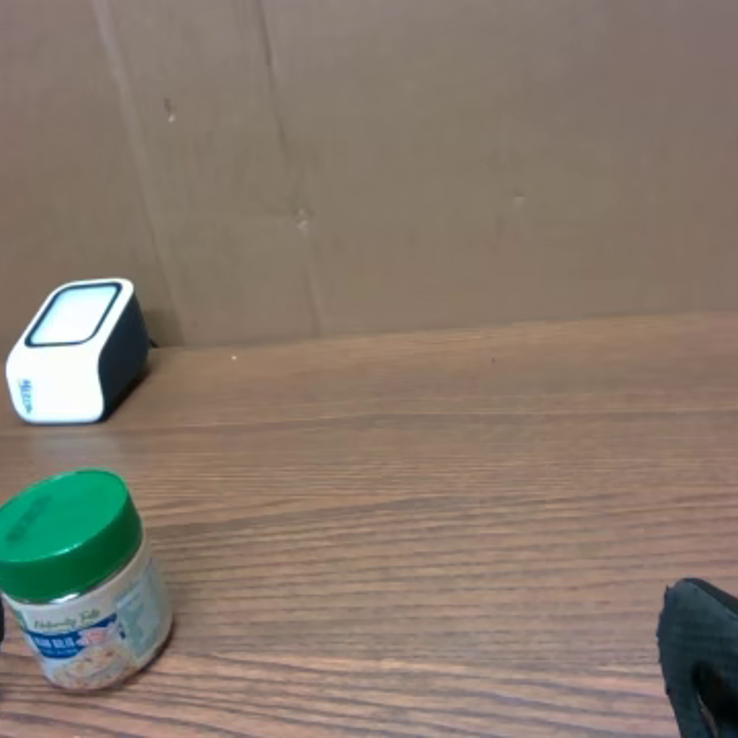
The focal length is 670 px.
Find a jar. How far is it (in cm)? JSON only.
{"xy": [68, 552], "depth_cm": 27.9}
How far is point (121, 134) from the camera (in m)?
0.61
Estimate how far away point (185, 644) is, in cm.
33.2
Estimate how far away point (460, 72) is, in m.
0.53
